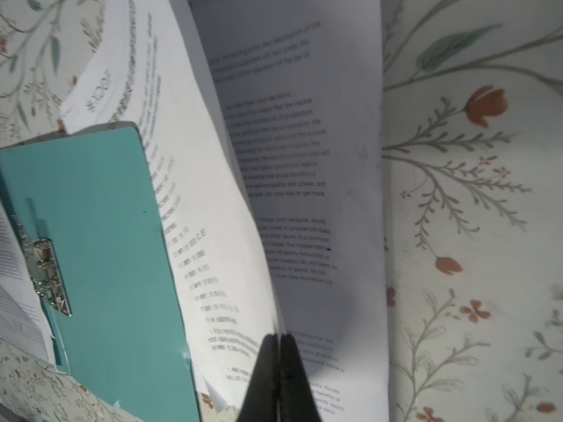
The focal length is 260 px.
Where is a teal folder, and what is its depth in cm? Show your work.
Location: (75, 186)
Edge pixels: (58, 139), (134, 414)
Span in pixels = sqrt((134 - 58)**2 + (414 - 139)**2) = 285 px
Real span ~ 31.2 cm
Distance = focal length * real span / span in pixels = 260 * 31.2 / 285 = 28.5 cm
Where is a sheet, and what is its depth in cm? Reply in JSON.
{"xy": [22, 325], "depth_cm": 41.3}
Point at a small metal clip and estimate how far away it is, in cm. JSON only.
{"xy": [42, 264], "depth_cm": 32.4}
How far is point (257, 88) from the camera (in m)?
0.156
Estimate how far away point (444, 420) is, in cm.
15.5
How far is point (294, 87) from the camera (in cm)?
14.7
